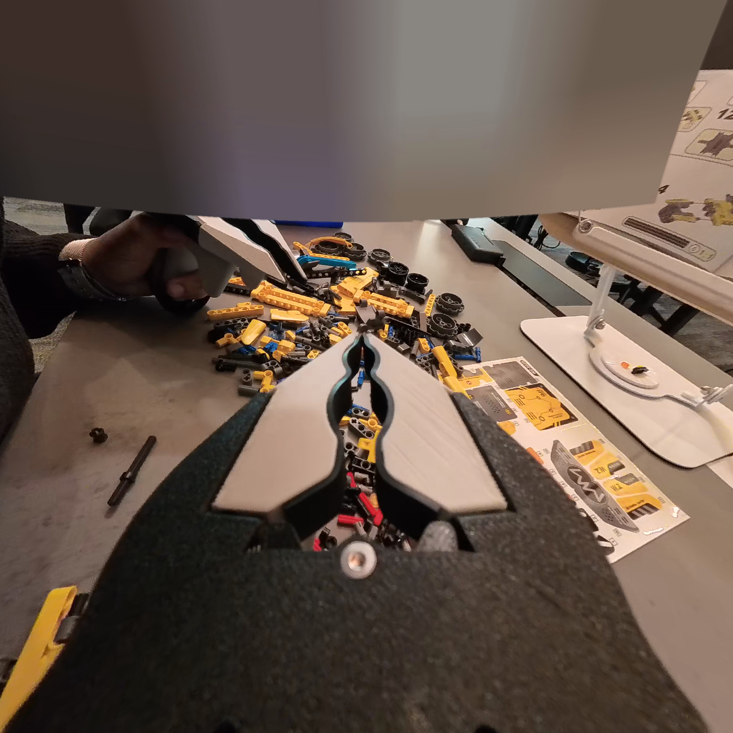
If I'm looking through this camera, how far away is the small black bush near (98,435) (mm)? 199 millimetres
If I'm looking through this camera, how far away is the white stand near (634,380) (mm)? 347 millimetres
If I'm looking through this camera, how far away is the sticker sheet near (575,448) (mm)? 274 millimetres
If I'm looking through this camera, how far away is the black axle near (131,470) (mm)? 187 millimetres
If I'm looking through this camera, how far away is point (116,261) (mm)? 261 millimetres
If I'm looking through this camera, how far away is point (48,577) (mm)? 151 millimetres
